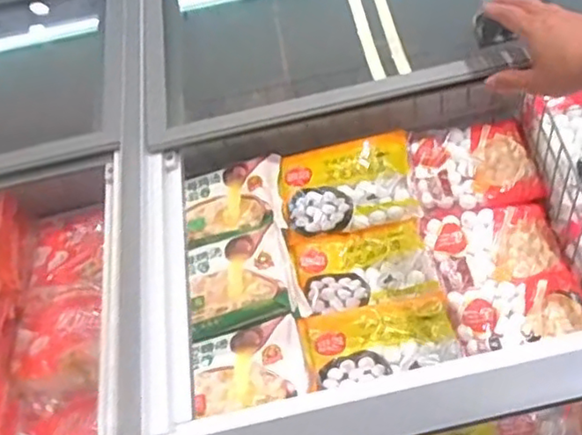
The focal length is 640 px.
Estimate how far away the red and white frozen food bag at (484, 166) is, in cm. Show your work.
Endpoints: (410, 179), (534, 162)
True size ≈ 21.1 cm
Size in the image = √((534 − 410)² + (179 − 162)²) = 125 px
Distance = focal length × true size / size in the image = 640 × 21.1 / 125 = 108.0 cm
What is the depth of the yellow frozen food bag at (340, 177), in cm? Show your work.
Endpoints: (281, 201), (409, 172)
True size ≈ 21.4 cm
Size in the image = √((409 − 281)² + (201 − 172)²) = 131 px
Distance = focal length × true size / size in the image = 640 × 21.4 / 131 = 104.5 cm
